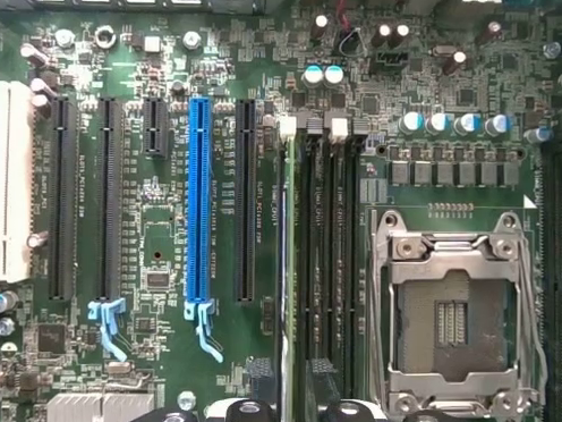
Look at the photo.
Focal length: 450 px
Please report the distance between the lens and the spot at <148, 69>. Measure in centimeters.
20 centimetres

Camera-to-processor socket at pixel <453, 315> range? Measure in centimeters.
21 centimetres

In three-dimensional space, how far apart are the processor socket at pixel <453, 315> and the spot at <246, 288>? Measure in centimeters.
10 centimetres

What's the depth of the spot at <61, 127> in this frame? Measure in centimeters.
19 centimetres

The spot at <405, 218> to the spot at <136, 411>, how far? Measure in centimeters.
15 centimetres

In the actual world, the spot at <148, 69> is how far from the spot at <61, 127>? Measure in centimeters.
5 centimetres

How far does the spot at <169, 58> lie from the point of view of this shot? Measure in centimeters.
20 centimetres

